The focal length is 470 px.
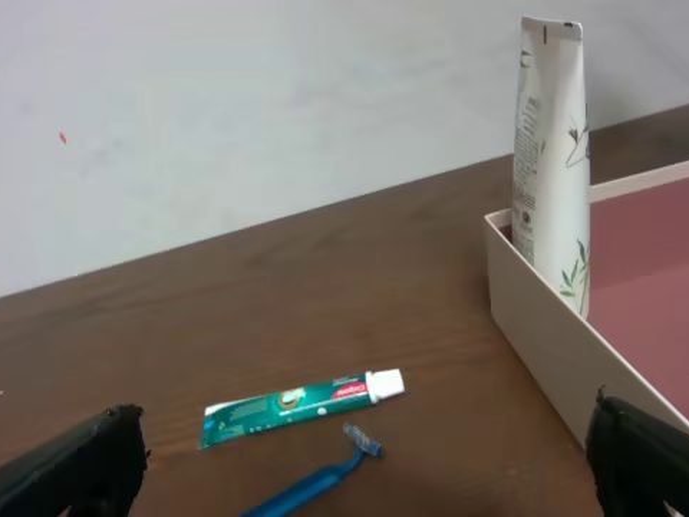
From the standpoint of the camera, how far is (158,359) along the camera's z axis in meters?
0.42

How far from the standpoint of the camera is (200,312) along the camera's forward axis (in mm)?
470

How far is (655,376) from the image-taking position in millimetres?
285

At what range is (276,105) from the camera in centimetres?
55.1

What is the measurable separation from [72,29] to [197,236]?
0.26m

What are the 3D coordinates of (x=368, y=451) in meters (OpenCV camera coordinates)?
(0.014, 0.118, 0.284)

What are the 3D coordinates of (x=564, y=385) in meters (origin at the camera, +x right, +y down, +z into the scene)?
(0.123, 0.071, 0.257)

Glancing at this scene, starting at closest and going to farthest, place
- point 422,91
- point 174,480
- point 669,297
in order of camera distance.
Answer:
point 174,480 → point 669,297 → point 422,91

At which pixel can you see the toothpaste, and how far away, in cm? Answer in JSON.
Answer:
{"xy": [303, 405], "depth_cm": 31.6}

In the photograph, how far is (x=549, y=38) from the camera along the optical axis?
8.89 inches

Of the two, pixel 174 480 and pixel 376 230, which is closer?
pixel 174 480

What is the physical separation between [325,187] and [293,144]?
0.07 m

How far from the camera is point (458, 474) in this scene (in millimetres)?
263

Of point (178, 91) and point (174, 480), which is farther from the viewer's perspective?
point (178, 91)

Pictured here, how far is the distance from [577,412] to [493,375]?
7.4 cm

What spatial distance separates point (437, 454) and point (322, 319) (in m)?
0.17

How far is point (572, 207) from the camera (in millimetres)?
252

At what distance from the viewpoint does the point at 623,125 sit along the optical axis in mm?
637
